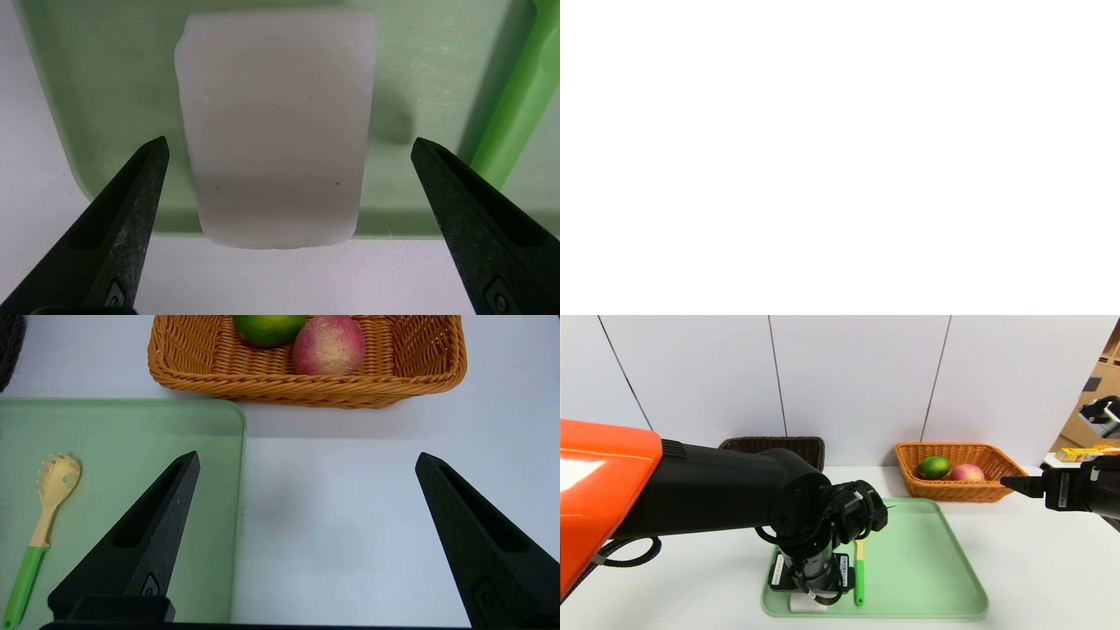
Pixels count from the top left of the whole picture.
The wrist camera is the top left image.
estimated depth of the white soap-like block @ (x=274, y=123) (mm): 102
camera-to-pixel (x=467, y=116) distance (mm): 132
closest between pixel (x=537, y=119) and pixel (x=197, y=56): pixel (x=197, y=56)
